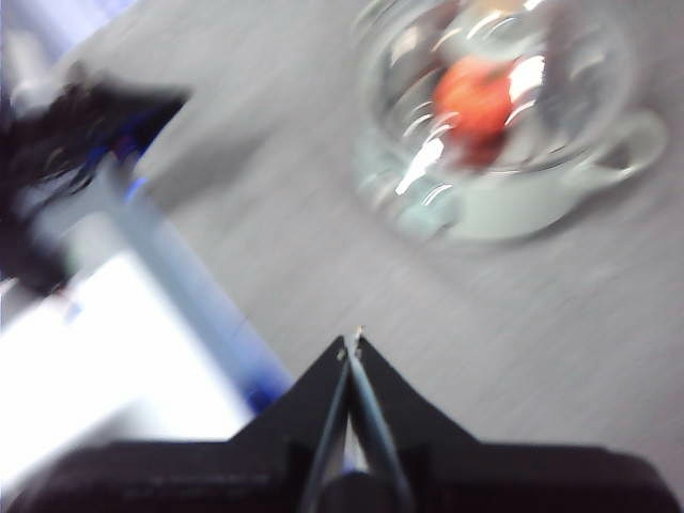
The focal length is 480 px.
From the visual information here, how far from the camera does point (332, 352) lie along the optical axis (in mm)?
117

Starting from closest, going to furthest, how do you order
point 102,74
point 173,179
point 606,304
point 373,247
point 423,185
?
point 423,185, point 606,304, point 373,247, point 173,179, point 102,74

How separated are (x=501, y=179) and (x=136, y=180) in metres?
0.466

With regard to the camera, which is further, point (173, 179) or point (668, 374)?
point (173, 179)

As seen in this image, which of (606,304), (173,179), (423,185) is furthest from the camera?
(173,179)

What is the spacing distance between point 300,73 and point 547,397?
0.499 metres

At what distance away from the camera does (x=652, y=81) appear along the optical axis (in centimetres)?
55.6

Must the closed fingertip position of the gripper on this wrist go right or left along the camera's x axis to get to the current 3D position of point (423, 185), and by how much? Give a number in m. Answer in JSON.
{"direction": "right", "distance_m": 0.063}

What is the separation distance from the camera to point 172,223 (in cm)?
58.6

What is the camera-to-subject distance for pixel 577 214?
19.85 inches

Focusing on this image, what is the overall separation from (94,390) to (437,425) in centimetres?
52.1

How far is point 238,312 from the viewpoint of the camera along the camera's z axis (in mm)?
524

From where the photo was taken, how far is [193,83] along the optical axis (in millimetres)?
682

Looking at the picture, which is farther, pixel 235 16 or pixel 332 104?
pixel 235 16

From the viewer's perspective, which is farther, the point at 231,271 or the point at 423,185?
the point at 231,271

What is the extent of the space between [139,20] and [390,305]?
61.8 cm

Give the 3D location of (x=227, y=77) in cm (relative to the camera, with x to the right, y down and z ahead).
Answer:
(-17.2, -24.8, 67.6)

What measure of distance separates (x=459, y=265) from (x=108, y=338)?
38.8cm

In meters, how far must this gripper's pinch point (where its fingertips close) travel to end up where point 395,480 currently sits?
0.059

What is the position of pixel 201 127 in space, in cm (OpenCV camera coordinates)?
(-19.9, -17.0, 64.6)

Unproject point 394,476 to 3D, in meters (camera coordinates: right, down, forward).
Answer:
(0.007, 0.035, 0.077)

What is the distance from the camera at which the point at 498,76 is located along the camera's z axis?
0.455 metres

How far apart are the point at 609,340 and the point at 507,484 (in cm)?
45.6

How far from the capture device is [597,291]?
1.536 feet

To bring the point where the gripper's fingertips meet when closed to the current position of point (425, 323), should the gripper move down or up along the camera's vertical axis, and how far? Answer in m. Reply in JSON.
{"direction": "down", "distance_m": 0.043}

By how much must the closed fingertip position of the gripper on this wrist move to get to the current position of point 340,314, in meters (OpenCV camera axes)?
(-0.011, 0.037, 0.370)

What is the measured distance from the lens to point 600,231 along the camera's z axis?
493 mm
